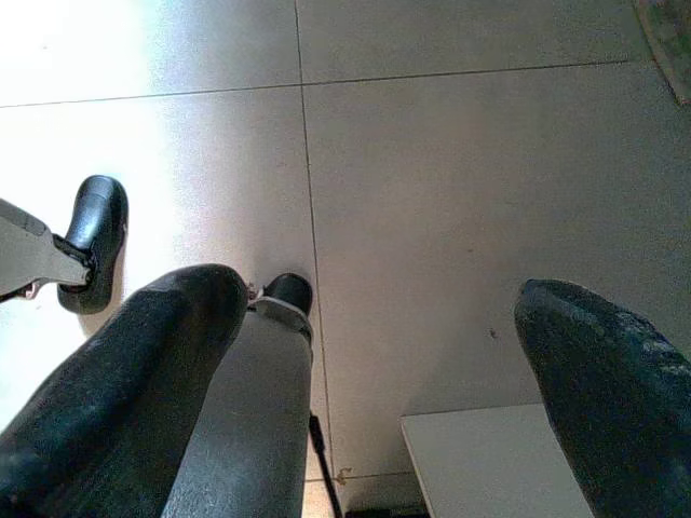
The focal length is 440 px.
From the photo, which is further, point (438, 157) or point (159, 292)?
point (438, 157)

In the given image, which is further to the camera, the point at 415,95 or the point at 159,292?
the point at 415,95

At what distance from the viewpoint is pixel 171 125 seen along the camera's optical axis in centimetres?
58.2

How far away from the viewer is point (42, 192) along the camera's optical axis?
23.34 inches

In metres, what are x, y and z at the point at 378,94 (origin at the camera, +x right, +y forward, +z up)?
(0.043, 0.576, 0.212)

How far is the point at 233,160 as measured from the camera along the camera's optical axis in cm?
58.3

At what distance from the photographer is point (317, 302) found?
0.60 meters

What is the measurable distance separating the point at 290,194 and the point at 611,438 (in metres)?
0.54

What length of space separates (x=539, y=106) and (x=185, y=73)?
1.559 feet

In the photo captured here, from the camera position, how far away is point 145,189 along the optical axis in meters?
0.59

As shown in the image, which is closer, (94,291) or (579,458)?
(579,458)

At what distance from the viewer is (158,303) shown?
0.234 ft

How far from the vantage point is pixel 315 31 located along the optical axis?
1.878ft

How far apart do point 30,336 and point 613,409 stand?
0.72m

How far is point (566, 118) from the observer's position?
0.58m

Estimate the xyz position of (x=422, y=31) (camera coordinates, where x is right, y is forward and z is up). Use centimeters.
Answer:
(10.2, 57.4, 29.4)

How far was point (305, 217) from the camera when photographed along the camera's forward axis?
1.931ft

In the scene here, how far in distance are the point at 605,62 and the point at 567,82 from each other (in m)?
0.06

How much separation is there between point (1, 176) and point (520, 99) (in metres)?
0.71

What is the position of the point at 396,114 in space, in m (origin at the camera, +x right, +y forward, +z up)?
(0.068, 0.577, 0.184)

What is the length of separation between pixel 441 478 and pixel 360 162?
39.4 centimetres
